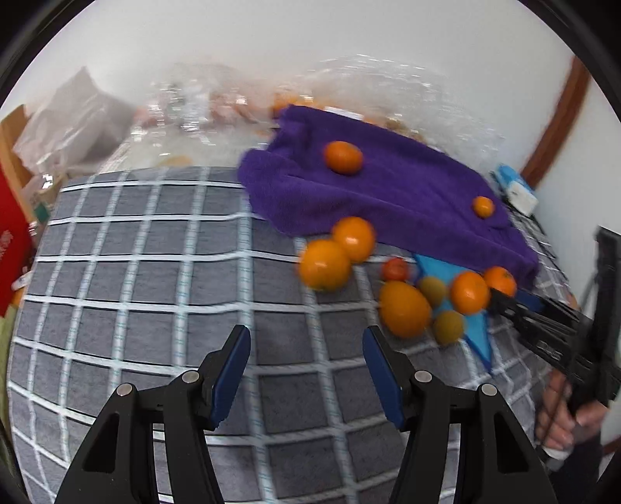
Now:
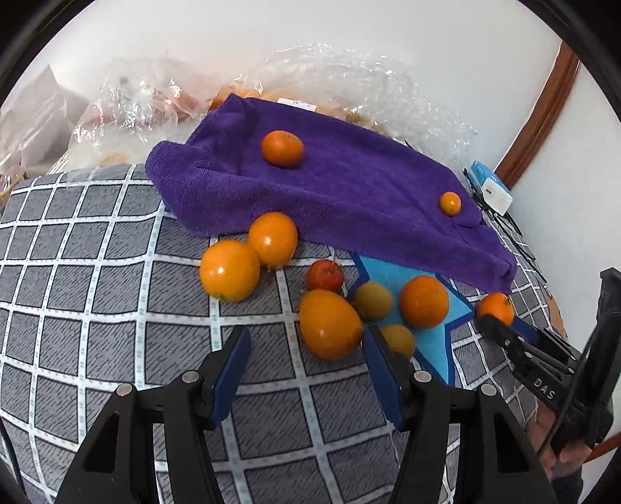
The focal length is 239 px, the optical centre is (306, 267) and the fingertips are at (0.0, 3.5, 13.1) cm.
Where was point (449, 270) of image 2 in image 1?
[486, 268]
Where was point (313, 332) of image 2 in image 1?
[393, 316]
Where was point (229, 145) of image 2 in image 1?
[300, 154]
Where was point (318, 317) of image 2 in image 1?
[397, 304]
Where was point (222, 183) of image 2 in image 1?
[314, 191]
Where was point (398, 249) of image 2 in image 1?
[447, 249]
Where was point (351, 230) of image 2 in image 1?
[413, 233]
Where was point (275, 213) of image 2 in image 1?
[354, 217]
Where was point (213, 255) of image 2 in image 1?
[314, 253]
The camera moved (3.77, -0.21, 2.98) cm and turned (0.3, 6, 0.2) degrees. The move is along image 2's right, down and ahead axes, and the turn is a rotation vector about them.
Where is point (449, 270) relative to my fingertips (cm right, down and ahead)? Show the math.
Match in image 1: (486, 268)
Lens distortion: too large to triangulate
Depth ~ 19.2 cm
Right of the camera ~ 13.2 cm
Down from the camera ~ 0.3 cm
Offset = (right, down, depth) - fingertips = (13.2, 0.3, 19.2) - (0.0, 3.5, 13.1) = (13.2, -3.2, 6.1) cm
Between the fingers? no
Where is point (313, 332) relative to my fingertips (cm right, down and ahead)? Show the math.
Match in image 1: (393, 316)
Lens distortion: too large to triangulate
Depth ~ 11.6 cm
Right of the camera ~ 0.4 cm
Down from the camera ~ 3.3 cm
Offset = (right, down, depth) - fingertips = (0.4, 3.3, 11.6) - (0.0, 3.5, 13.1) = (0.4, -0.2, -1.5) cm
Between the fingers? yes
